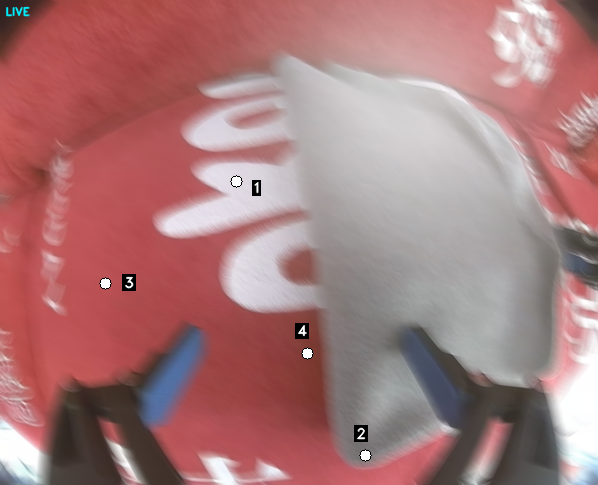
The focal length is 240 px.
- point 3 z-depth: 0.151m
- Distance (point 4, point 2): 0.075m
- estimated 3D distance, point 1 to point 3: 0.140m
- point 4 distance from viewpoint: 0.141m
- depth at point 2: 0.087m
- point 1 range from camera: 0.174m
